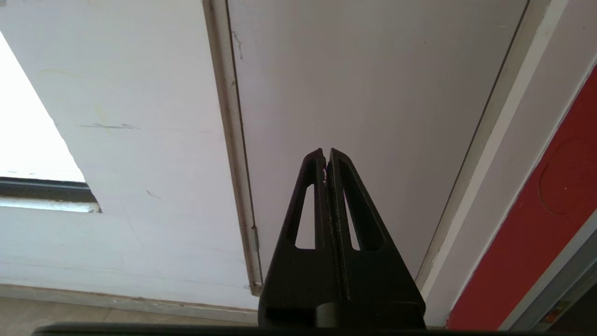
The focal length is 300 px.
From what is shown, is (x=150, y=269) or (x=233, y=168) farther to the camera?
(x=150, y=269)

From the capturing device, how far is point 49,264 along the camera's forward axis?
44.58 inches

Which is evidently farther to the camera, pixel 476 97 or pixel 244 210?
pixel 244 210

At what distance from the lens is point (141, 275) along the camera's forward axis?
1.094 meters

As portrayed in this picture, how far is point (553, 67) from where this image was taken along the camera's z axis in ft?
1.696

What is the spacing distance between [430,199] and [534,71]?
0.352m

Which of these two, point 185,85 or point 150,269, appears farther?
point 150,269

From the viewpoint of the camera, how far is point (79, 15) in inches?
22.14

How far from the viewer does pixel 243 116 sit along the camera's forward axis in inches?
27.05

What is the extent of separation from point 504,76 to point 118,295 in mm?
1443

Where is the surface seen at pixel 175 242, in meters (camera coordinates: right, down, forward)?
(-0.388, 0.217, 0.953)

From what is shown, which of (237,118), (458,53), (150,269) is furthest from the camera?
(150,269)

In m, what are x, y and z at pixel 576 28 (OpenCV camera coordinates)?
(0.441, -0.230, 0.481)

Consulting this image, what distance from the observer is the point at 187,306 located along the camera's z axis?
117.4 cm

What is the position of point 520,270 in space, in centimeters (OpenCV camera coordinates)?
(48.0, 21.1, 65.5)

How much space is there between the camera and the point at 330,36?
0.563 meters

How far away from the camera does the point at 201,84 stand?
621 millimetres

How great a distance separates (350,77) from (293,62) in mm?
118

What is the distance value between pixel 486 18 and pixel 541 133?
0.821 ft

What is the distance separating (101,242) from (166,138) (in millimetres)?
545

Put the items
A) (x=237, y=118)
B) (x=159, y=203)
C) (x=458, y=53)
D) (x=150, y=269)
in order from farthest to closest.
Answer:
(x=150, y=269), (x=159, y=203), (x=237, y=118), (x=458, y=53)

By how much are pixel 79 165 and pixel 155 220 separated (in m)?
0.242

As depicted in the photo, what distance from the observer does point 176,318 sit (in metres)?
1.191
